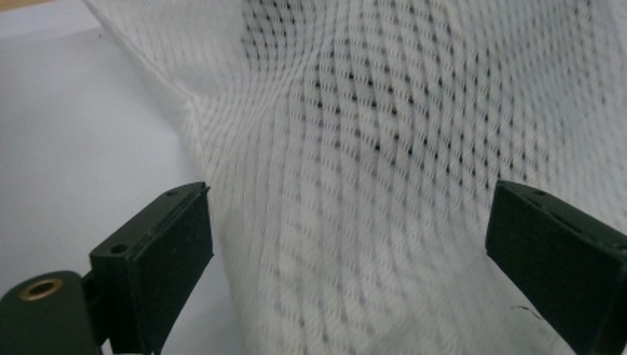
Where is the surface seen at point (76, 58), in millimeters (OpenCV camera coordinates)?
(-167, -84, 224)

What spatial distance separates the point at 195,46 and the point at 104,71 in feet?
0.265

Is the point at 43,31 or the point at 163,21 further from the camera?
the point at 43,31

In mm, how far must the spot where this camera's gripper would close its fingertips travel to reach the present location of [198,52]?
129

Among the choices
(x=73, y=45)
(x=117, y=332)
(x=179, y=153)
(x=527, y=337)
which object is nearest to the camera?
(x=117, y=332)

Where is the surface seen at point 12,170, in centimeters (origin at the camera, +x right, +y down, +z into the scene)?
(-15.5, -0.4, 16.4)

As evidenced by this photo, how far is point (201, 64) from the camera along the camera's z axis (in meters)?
0.182

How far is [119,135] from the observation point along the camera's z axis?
0.591ft

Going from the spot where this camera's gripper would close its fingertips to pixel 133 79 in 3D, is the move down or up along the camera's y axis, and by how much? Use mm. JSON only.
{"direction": "up", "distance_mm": 73}

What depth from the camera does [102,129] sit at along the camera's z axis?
18.3 cm

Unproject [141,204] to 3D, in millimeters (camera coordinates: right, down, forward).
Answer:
(-83, 13, 154)

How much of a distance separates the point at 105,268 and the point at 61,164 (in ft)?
0.473

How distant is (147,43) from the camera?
0.189 meters

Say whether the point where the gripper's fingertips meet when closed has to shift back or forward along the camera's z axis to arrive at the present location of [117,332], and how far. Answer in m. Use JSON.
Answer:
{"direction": "back", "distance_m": 0.051}

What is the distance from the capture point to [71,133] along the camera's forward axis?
181 mm

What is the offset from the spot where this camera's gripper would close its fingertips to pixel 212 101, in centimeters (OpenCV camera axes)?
(-6.5, -4.9, 6.3)

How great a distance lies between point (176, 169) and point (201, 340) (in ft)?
0.283

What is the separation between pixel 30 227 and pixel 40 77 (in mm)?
121

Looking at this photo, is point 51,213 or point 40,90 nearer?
point 51,213

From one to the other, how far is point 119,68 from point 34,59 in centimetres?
6.2

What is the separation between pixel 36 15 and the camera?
0.258 m

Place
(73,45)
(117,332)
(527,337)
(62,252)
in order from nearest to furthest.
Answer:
1. (117,332)
2. (527,337)
3. (62,252)
4. (73,45)

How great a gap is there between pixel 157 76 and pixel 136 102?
0.024m

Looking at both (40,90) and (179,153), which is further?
(40,90)

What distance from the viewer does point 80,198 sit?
15.5 cm

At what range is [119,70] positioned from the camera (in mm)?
216

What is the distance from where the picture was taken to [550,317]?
0.077 m
